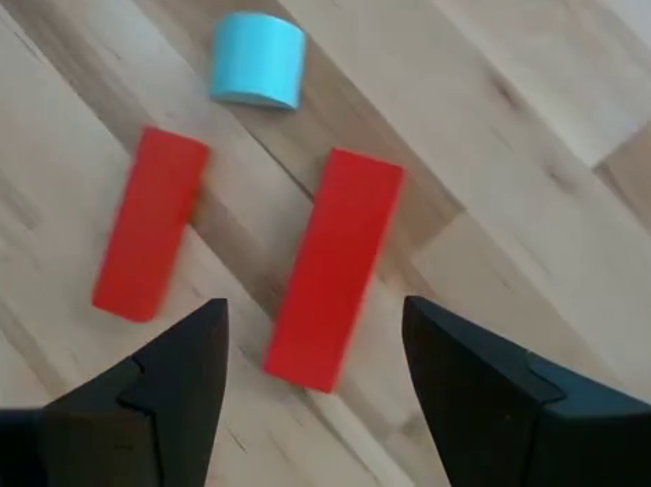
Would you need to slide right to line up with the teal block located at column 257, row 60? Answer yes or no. No.
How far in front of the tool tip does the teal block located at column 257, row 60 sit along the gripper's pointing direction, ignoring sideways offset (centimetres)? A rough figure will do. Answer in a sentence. Along the gripper's pointing direction, the teal block located at column 257, row 60 lies ahead of the fingertips by 8 centimetres.
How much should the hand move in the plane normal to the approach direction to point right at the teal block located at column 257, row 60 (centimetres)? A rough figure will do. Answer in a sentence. The sideways and vertical offset from the gripper's axis to the teal block located at column 257, row 60 is 2 centimetres left and 6 centimetres up.
